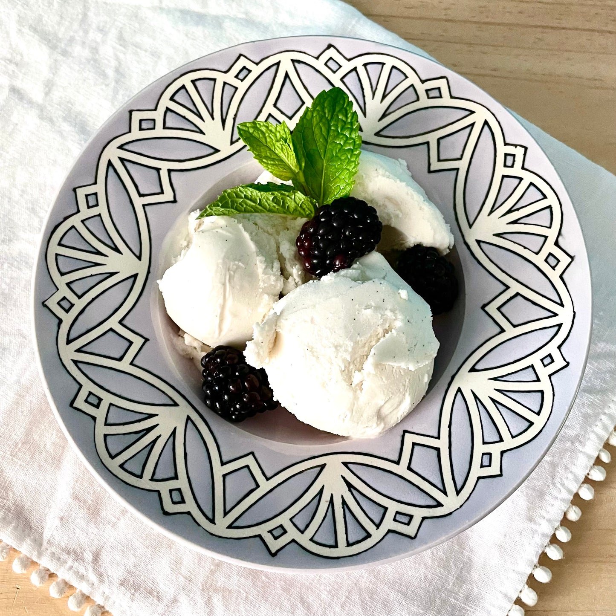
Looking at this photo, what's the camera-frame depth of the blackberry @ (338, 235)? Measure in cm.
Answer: about 32.7cm
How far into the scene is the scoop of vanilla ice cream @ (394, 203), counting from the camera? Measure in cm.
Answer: about 34.5cm
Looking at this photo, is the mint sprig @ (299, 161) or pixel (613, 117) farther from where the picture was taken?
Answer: pixel (613, 117)
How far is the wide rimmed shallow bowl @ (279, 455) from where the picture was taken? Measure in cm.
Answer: about 32.7cm
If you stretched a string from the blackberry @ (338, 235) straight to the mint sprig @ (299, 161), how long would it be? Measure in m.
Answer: about 0.035m
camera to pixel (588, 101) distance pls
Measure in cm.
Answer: about 40.9cm
